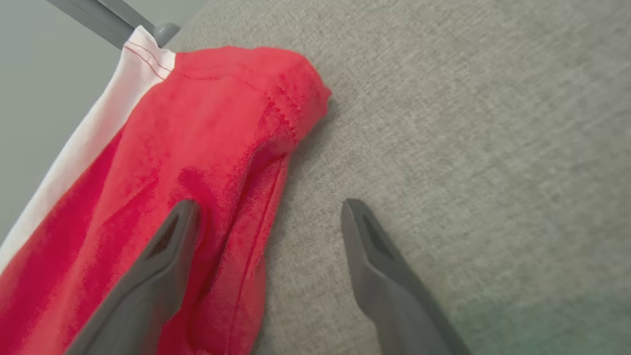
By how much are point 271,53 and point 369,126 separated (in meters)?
0.044

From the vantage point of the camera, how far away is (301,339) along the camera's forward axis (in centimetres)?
9.5

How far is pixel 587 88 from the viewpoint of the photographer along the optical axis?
9.0 centimetres

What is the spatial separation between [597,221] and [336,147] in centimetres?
6.5

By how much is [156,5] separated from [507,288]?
0.543 metres

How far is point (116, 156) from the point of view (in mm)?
149

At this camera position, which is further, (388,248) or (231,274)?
(231,274)

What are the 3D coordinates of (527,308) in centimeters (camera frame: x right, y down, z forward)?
(4.3, 2.7, 7.9)

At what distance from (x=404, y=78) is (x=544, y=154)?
4.3cm

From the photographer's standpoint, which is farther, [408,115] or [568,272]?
[408,115]

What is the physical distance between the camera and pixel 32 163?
581 millimetres

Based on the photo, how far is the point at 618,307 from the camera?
0.073 m

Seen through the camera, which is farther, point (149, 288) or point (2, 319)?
point (2, 319)

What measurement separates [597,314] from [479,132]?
0.150 feet

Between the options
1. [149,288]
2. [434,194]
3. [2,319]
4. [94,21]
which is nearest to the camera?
[149,288]

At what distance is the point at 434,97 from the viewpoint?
106 mm

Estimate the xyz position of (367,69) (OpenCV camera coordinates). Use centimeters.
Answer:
(1.7, -3.6, 12.2)

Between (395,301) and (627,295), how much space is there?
0.043m

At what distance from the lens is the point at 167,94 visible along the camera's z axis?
16.1 cm

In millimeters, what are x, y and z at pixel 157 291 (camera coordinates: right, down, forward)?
(-33, 24, 72)

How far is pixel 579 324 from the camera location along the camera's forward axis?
0.074 meters

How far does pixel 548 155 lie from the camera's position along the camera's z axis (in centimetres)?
8.8

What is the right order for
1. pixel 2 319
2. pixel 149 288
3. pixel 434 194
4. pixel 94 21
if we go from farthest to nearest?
pixel 94 21, pixel 2 319, pixel 434 194, pixel 149 288
